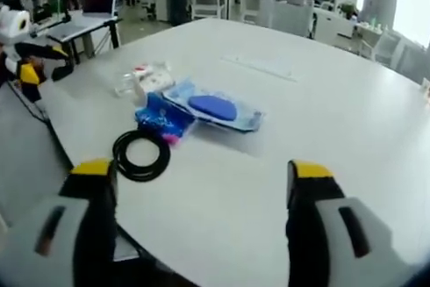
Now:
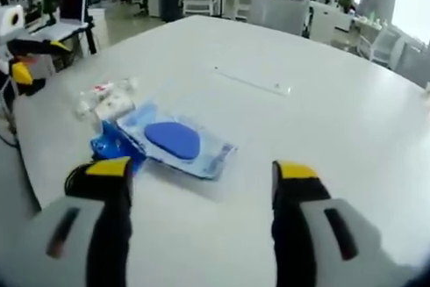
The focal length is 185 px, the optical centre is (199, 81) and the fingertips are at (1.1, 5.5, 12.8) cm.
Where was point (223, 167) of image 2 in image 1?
[259, 125]
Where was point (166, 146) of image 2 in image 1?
[209, 111]
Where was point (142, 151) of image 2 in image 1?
[190, 114]
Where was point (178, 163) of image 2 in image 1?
[223, 122]
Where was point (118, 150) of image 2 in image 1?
[163, 118]
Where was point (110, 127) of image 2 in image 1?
[155, 98]
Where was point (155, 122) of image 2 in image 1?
[195, 95]
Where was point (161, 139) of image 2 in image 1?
[204, 107]
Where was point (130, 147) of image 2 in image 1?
[178, 112]
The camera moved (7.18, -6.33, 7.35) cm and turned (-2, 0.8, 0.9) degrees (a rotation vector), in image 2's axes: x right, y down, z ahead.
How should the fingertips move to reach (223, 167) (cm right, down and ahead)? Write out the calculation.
In image 1: (259, 125)
Lens distortion: too large to triangulate
Estimated depth ≈ 24.7 cm
Right of the camera ≈ 3.5 cm
Down from the camera ≈ 12.6 cm
From the fingertips = (right, down, depth) − fingertips = (3.5, 12.6, 24.7) − (1.1, 5.5, 12.8) = (2.4, 7.1, 11.9) cm
Between the fingers? no
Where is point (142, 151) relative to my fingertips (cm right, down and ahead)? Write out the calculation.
In image 1: (190, 114)
Lens distortion: too large to triangulate
Estimated depth ≈ 27.3 cm
Right of the camera ≈ -9.1 cm
Down from the camera ≈ 11.3 cm
From the fingertips = (right, down, depth) − fingertips = (-9.1, 11.3, 27.3) − (1.1, 5.5, 12.8) = (-10.2, 5.8, 14.5) cm
Between the fingers? no
